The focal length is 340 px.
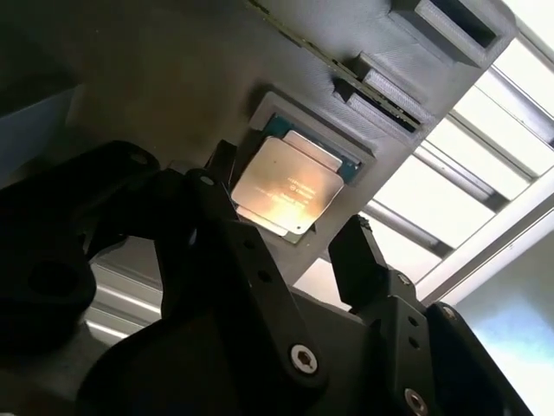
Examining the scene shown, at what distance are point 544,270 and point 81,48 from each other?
28.4 cm

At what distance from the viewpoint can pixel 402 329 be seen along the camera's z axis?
0.087m

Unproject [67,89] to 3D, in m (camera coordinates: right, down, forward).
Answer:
(-0.086, -0.048, 0.140)

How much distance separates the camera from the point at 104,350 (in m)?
0.062

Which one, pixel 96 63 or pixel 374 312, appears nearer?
pixel 374 312

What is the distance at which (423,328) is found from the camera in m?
0.093

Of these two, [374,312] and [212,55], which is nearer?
[374,312]

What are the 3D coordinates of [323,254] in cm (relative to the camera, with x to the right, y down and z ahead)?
(2.8, 2.8, 20.4)

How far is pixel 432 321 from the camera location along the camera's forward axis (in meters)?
0.104

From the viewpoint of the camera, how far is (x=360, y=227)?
0.142 m

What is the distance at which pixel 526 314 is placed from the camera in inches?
9.40

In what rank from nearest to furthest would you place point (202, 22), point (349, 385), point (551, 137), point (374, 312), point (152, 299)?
point (349, 385)
point (374, 312)
point (202, 22)
point (551, 137)
point (152, 299)

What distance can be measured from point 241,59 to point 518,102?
130 millimetres

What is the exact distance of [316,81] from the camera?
0.478 ft

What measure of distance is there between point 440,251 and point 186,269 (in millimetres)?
169

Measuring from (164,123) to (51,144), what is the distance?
2.11 inches

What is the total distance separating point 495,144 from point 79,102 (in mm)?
198

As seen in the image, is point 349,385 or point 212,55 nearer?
point 349,385

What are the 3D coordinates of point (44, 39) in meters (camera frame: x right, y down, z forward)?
(-0.093, -0.067, 0.136)

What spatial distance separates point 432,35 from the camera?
124 mm

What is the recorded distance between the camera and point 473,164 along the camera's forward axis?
17.5cm

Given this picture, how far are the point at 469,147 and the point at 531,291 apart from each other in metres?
0.127

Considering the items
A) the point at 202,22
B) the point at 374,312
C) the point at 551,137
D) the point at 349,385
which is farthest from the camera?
the point at 551,137
